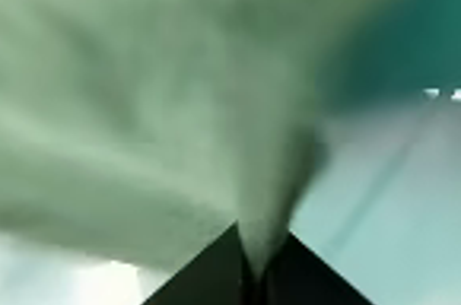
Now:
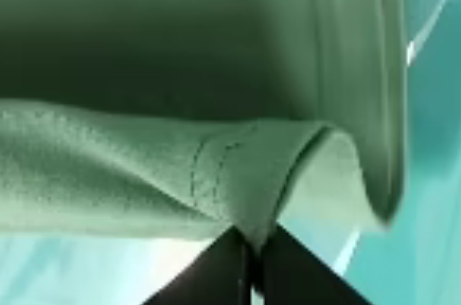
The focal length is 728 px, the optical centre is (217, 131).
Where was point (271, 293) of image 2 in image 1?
on the gripper
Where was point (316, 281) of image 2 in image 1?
on the gripper
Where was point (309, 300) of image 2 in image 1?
on the gripper
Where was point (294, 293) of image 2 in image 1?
on the gripper
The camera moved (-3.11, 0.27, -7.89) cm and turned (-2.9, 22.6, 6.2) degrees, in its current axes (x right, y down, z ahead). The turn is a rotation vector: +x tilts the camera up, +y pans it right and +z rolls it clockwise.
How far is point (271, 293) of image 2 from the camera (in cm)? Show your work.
Match in image 1: it moves with the camera, so can't triangulate
Depth by eye ≈ 12.6 cm
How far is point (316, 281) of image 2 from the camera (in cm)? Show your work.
Match in image 1: it moves with the camera, so can't triangulate
Depth by eye ≈ 12.9 cm
